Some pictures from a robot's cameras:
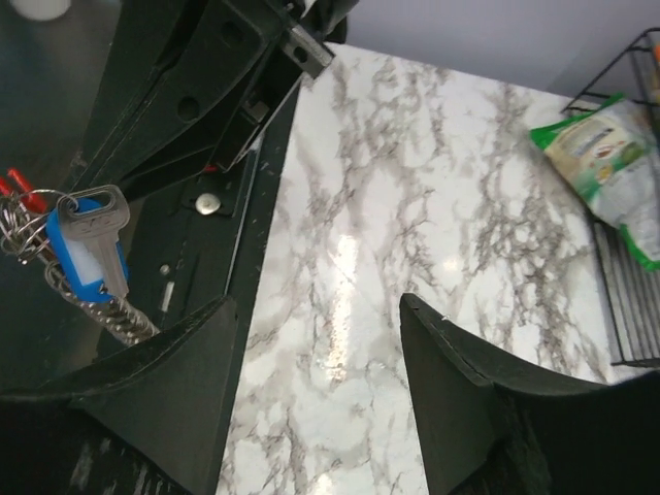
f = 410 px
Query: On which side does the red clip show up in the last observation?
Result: Left.
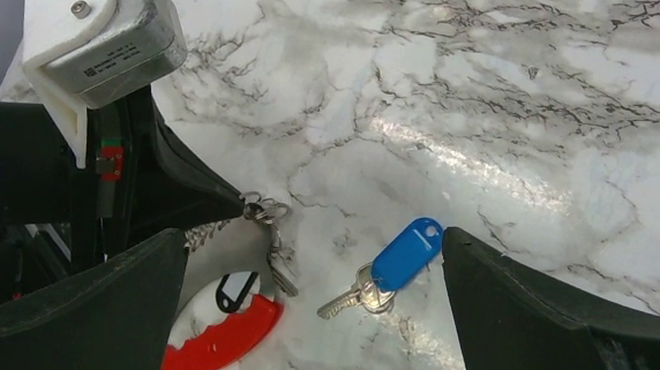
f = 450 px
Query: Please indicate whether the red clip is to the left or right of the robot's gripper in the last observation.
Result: Left.
